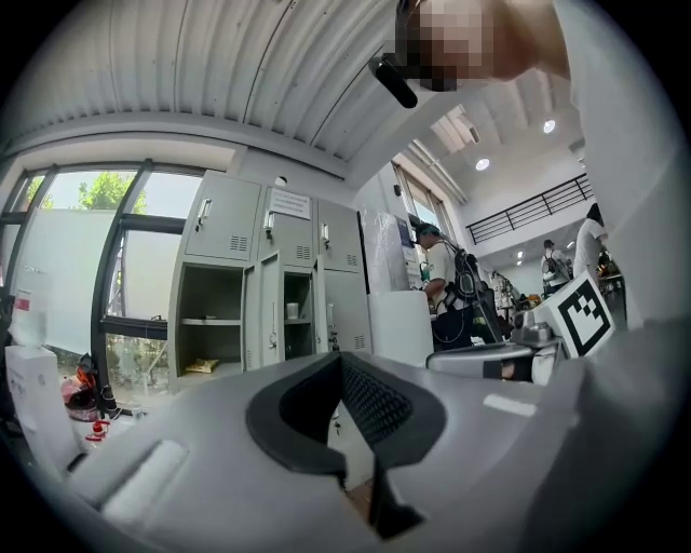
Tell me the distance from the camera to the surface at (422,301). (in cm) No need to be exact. about 109 centimetres
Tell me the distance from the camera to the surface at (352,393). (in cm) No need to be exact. about 9 centimetres
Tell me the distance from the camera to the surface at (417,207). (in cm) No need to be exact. about 405 centimetres
